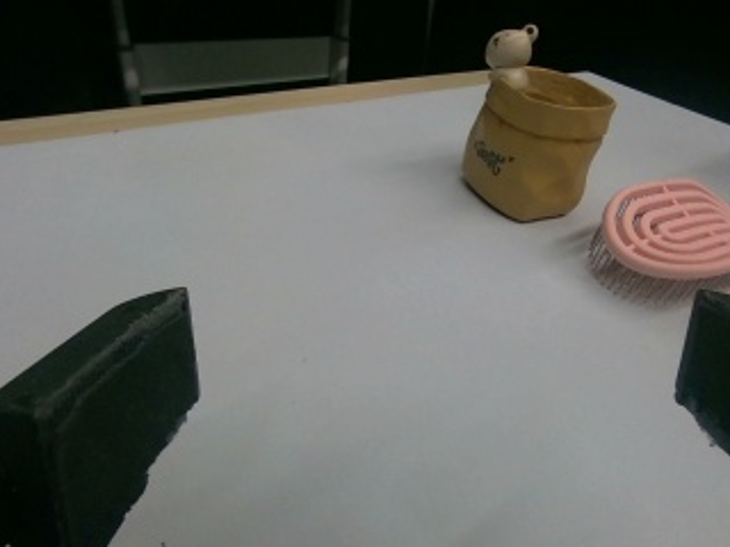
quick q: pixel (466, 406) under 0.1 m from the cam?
no
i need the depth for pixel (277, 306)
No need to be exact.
0.24 m
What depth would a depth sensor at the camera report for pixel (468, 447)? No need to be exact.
0.18 m
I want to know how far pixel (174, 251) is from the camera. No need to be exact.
0.26 m
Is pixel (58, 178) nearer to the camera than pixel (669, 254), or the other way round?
pixel (669, 254)
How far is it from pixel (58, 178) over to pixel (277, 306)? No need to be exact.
0.17 m
